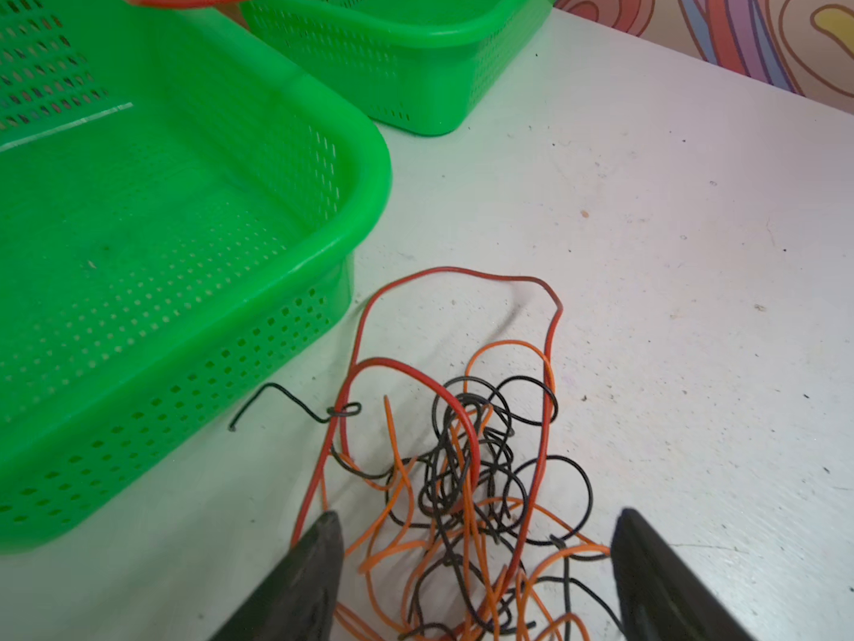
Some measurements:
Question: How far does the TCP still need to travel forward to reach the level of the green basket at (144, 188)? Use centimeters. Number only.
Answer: 24.8

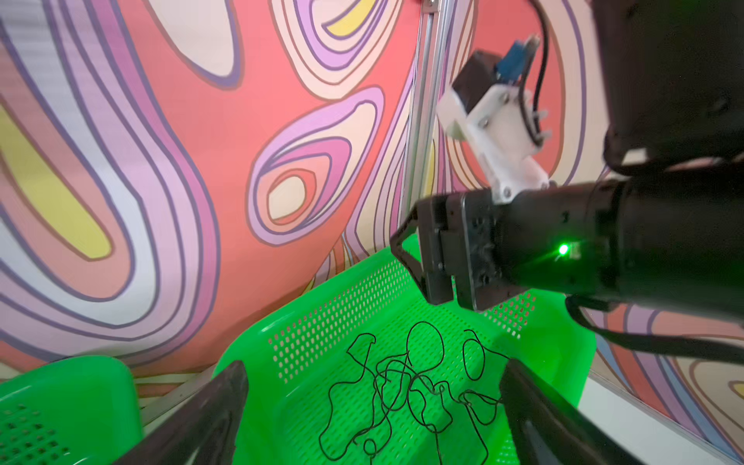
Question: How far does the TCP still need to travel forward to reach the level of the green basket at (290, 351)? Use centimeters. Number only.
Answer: 15.3

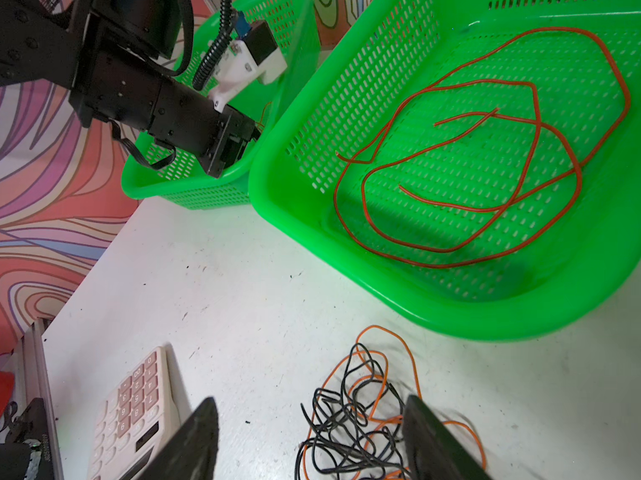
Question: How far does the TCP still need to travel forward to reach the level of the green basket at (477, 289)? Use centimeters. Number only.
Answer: 12.6

